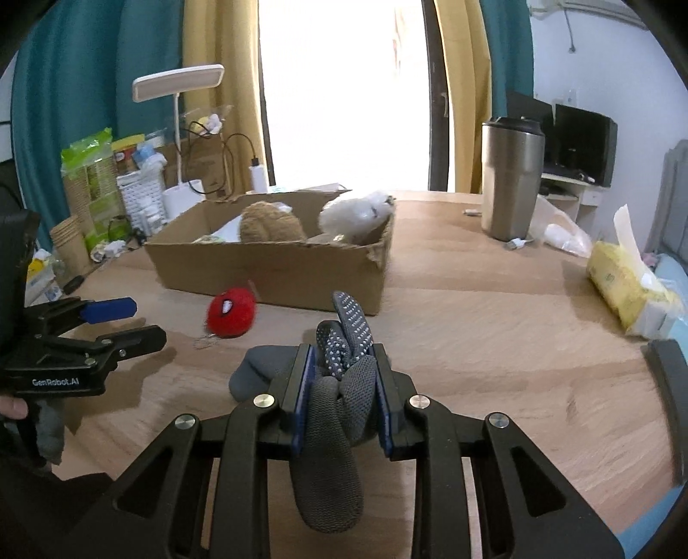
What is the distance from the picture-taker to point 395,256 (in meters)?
0.30

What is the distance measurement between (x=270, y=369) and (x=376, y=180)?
1634mm

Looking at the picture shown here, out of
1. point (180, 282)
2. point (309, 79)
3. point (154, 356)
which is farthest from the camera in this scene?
point (309, 79)

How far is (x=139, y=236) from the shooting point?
40.1cm

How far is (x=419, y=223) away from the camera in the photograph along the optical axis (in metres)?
0.37

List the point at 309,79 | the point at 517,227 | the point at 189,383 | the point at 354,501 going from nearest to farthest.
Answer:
the point at 354,501 < the point at 189,383 < the point at 517,227 < the point at 309,79

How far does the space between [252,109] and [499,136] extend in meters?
0.58

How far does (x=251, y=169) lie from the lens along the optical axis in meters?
0.44

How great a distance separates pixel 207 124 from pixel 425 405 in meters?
0.66

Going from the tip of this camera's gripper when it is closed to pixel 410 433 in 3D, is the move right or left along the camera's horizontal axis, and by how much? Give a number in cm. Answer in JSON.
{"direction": "right", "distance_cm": 2.0}

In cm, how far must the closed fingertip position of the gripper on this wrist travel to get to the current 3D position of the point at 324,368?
1.5

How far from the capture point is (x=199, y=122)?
47.3 centimetres

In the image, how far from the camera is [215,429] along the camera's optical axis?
6.7 cm

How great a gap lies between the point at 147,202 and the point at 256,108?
363 millimetres

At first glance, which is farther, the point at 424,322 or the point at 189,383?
the point at 424,322

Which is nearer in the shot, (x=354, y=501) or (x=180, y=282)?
(x=354, y=501)

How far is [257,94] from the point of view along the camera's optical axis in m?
0.55

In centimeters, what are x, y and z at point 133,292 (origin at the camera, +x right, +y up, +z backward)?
(-27.7, -1.5, -27.7)

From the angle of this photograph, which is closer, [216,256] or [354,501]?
[354,501]

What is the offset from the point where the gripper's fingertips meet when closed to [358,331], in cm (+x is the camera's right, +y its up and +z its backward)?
(0.8, 1.2, 0.0)

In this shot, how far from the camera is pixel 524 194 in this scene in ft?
0.85

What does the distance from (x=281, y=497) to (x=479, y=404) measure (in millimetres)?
130

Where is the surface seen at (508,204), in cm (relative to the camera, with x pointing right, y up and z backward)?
(21.4, 9.8, -27.9)

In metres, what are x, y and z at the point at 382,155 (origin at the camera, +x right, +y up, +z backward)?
(0.274, 0.803, -1.540)

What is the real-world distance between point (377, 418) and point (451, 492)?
0.165 feet

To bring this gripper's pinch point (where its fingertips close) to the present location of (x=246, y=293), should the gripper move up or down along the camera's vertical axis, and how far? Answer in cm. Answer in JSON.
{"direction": "up", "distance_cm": 2.6}

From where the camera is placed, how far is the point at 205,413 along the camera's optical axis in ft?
0.49
